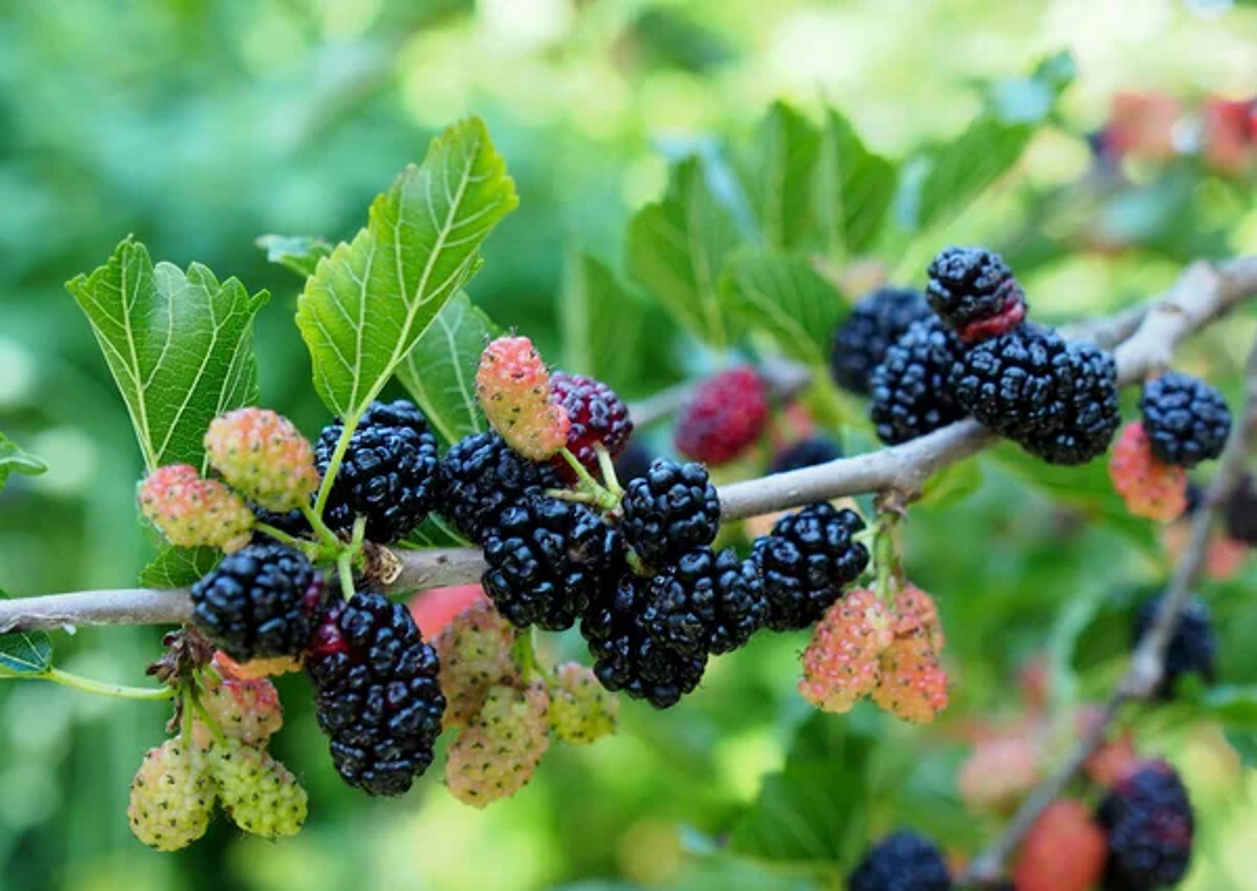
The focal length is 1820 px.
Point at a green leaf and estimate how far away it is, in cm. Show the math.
Pixel: (403, 267)
Edge pixels: (317, 390), (489, 139)
Size in pixels = sqrt((489 - 317)**2 + (390 - 139)**2) = 304 px
Actual size ~ 3.5 cm
Depth = focal length * actual size / size in pixels = 1820 * 3.5 / 304 = 21.0 cm
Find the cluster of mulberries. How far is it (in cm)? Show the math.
Pixel: (977, 363)
Edge pixels: (845, 321), (1117, 411)
Size in pixels = sqrt((1117 - 845)**2 + (411 - 321)**2) = 287 px
Actual size ~ 3.7 cm
Depth = focal length * actual size / size in pixels = 1820 * 3.7 / 287 = 23.5 cm
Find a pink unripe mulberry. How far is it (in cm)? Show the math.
Pixel: (847, 653)
Edge pixels: (822, 709), (874, 592)
Size in pixels = sqrt((874 - 822)**2 + (709 - 592)**2) = 128 px
Actual size ~ 1.6 cm
Depth = focal length * actual size / size in pixels = 1820 * 1.6 / 128 = 22.8 cm
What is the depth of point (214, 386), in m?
0.216
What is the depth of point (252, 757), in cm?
21.0
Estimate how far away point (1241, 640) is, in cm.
33.8
